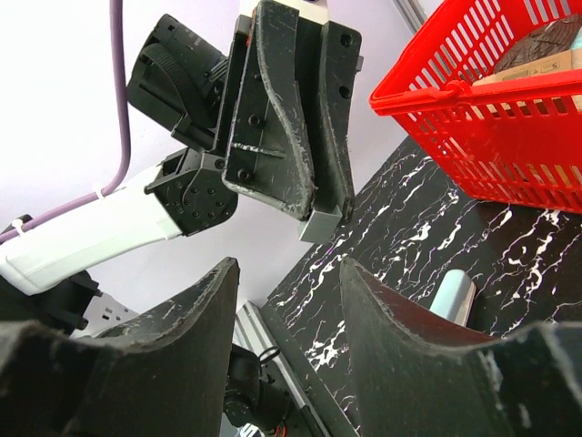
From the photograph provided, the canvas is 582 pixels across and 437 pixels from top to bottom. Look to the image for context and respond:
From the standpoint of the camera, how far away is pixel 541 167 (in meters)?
0.397

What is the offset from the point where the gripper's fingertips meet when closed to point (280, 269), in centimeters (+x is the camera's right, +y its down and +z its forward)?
(-3.1, 9.0, 68.8)

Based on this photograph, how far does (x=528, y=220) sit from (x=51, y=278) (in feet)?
1.889

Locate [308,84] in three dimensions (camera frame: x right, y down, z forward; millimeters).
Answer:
(8, -77, 198)

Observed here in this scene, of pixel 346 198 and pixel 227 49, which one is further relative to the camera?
pixel 227 49

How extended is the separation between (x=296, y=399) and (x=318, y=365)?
0.201ft

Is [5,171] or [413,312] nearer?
[413,312]

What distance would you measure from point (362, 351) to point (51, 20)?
713 millimetres

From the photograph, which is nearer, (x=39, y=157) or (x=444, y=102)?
(x=444, y=102)

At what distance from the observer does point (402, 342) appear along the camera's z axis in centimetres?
6.7

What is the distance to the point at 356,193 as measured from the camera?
82.3cm

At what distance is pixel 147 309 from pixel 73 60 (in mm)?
492

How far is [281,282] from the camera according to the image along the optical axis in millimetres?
803

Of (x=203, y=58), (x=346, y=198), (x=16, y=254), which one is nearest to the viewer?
(x=346, y=198)

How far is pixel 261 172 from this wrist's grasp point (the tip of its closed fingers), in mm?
64

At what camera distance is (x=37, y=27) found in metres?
0.560

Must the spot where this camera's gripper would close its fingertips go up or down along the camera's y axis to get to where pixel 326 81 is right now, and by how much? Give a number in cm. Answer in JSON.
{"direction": "up", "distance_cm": 9.2}

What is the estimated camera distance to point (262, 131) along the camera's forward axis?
19.8 centimetres

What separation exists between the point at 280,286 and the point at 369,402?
0.711 meters

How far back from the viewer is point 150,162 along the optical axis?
0.671 m

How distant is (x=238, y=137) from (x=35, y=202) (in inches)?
24.13

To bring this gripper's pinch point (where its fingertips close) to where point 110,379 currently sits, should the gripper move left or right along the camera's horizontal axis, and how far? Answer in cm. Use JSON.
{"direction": "left", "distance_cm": 2.4}

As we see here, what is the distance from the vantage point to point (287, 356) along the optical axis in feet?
2.114

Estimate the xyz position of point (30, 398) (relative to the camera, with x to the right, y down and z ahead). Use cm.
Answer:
(-2.7, 1.8, 3.6)

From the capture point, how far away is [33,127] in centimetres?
59.6

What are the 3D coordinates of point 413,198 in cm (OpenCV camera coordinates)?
(22.5, -4.4, 67.4)

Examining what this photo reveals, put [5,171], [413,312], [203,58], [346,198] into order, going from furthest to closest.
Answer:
[5,171] > [203,58] > [346,198] > [413,312]
